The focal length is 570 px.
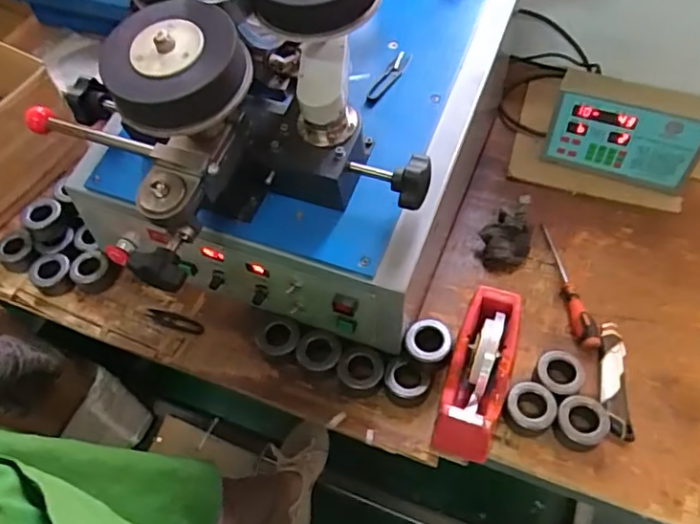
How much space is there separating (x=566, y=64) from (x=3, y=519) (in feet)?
3.55

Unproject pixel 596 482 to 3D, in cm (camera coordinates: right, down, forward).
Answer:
(29.6, 26.5, 68.2)

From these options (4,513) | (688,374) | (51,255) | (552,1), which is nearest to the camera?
(4,513)

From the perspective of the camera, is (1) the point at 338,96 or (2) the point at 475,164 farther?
(2) the point at 475,164

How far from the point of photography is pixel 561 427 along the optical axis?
69.7cm

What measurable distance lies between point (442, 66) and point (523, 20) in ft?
1.19

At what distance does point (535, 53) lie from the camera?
3.525 ft

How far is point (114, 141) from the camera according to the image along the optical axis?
0.61 meters

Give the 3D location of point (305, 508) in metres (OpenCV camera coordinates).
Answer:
(-0.097, 0.535, 1.232)

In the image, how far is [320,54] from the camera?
638 mm

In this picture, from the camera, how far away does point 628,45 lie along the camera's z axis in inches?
39.66

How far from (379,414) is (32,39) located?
1131mm

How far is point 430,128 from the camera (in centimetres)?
75.1

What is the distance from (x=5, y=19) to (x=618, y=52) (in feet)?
5.10

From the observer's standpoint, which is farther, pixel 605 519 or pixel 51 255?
pixel 605 519

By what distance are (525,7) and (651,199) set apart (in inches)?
16.07

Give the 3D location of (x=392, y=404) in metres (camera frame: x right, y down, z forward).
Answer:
(0.056, 0.190, 0.753)

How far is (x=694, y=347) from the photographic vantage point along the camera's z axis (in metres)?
0.77

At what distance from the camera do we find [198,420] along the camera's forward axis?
4.496 ft

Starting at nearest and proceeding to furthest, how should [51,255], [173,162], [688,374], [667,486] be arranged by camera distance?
[173,162] < [667,486] < [688,374] < [51,255]

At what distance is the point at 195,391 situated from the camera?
1.41 m

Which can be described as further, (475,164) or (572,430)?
(475,164)

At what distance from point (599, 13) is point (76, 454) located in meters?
1.03
